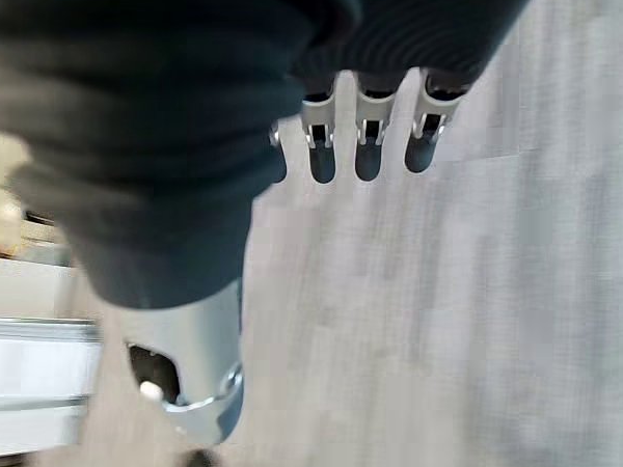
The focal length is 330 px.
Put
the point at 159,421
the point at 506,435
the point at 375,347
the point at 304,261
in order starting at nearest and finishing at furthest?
the point at 506,435
the point at 375,347
the point at 304,261
the point at 159,421

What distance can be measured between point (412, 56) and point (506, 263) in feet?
1.992

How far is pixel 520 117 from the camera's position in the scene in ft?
2.082

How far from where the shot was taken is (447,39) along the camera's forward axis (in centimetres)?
7.3

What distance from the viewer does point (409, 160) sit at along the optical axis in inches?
8.07

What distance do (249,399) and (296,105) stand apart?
0.990 meters

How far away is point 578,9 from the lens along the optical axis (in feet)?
2.021

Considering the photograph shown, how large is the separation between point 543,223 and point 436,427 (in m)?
0.404

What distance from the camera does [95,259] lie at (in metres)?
0.048

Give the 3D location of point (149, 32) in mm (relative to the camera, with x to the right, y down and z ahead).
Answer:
(-19, -23, 38)

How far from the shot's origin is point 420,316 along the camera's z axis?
658 millimetres

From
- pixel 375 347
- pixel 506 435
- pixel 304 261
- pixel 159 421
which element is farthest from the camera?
pixel 159 421

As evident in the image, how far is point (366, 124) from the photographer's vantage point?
16.1 cm

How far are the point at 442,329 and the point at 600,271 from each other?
256 millimetres

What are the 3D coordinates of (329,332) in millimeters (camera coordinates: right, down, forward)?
(45, 242, 790)

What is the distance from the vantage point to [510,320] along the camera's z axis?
1.839ft

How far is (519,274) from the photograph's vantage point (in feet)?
1.863

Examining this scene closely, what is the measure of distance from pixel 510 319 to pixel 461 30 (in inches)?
23.93

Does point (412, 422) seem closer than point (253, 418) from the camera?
Yes

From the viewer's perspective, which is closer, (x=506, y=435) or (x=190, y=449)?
(x=506, y=435)

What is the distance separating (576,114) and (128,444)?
174.0 cm

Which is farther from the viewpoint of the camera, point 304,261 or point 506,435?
point 304,261

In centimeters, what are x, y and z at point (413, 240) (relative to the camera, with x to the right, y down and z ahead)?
(22.1, 1.5, 70.9)
